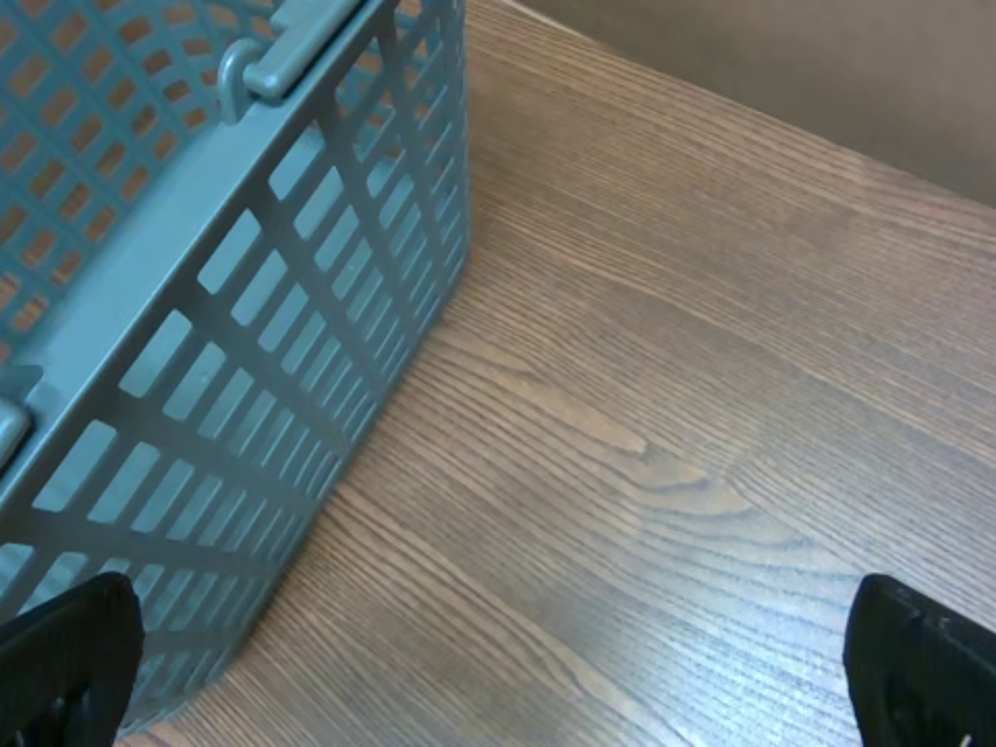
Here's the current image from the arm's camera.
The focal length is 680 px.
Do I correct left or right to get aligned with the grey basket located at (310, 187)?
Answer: Left
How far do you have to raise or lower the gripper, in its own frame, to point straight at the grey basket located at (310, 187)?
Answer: Up 1.2 in
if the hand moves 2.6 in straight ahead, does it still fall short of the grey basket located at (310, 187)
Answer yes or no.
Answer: Yes
